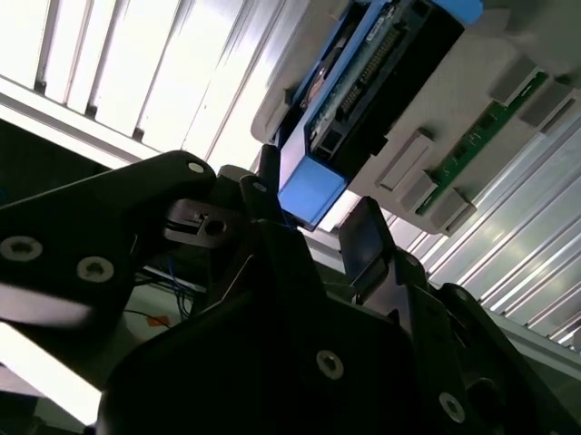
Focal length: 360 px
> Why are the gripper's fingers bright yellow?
They aren't yellow; the gripper's fingers are black.
> closer to camera: the spot at <292, 232> or the spot near <372, 72>?
The spot at <292, 232>.
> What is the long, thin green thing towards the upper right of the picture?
A green circuit board
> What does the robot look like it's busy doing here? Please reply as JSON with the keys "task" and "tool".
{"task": "handling or working on a blue and black electronic module", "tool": "black gripper"}
